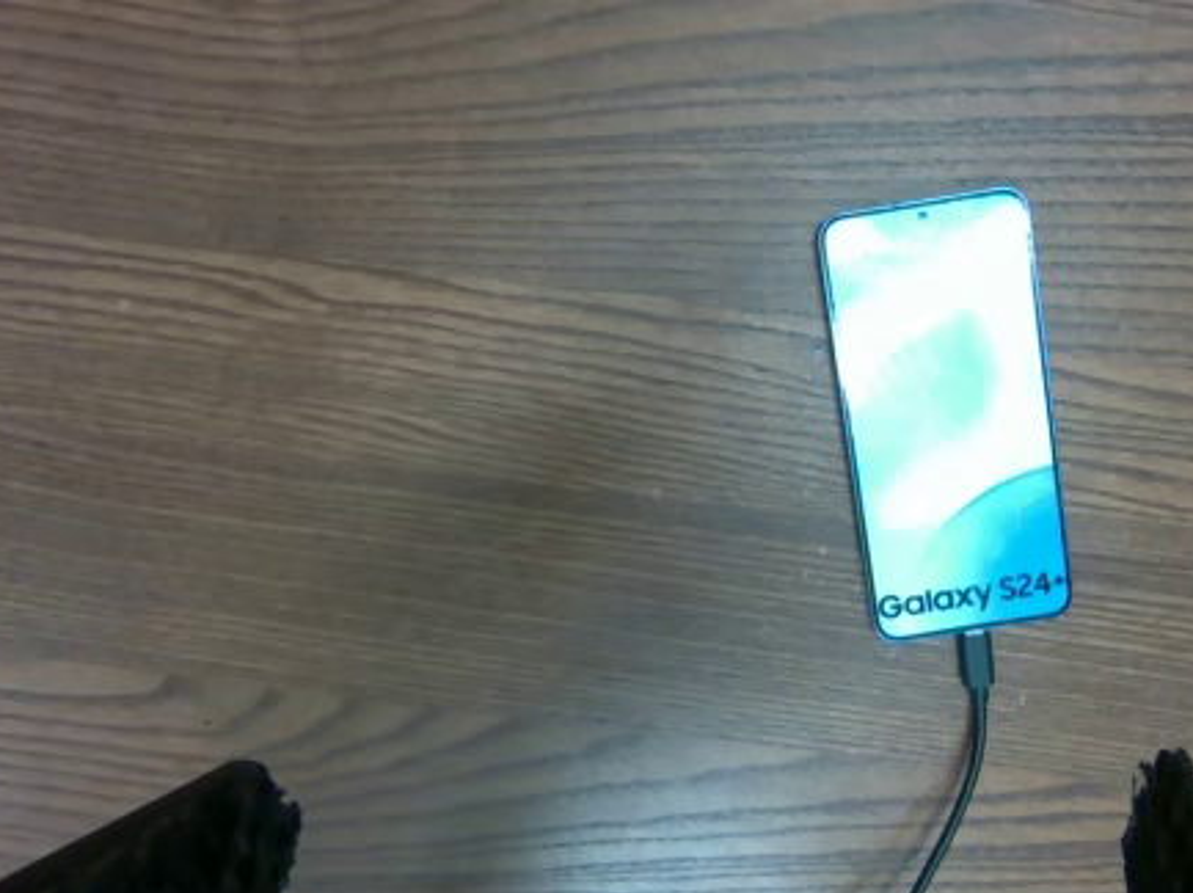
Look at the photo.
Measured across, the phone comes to 3.0 inches.
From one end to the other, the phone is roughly 6.2 inches.
